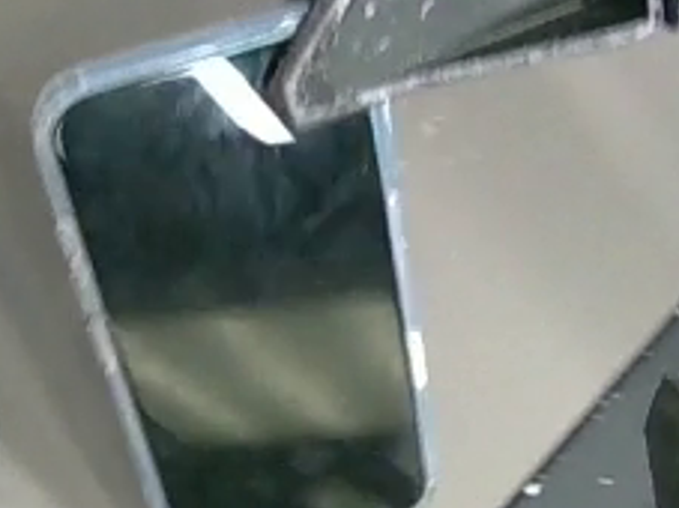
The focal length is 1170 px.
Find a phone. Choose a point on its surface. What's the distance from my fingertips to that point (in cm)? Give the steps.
Where the fingertips would meet: pixel (306, 412), depth ≈ 14.9 cm
Phone: pixel (234, 246), depth ≈ 26.4 cm
Ahead = object depth - fingertip depth = 26.4 - 14.9 = 11.5 cm
Right of the fingertips ≈ -1.6 cm
Down from the fingertips ≈ -2.3 cm
Total distance = sqrt(ahead^2 + right^2 + down^2) = sqrt(11.5^2 + (-1.6)^2 + (-2.3)^2) = 11.8 cm
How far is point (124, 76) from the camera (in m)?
0.24
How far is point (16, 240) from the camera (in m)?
0.32
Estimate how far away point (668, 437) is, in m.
0.14
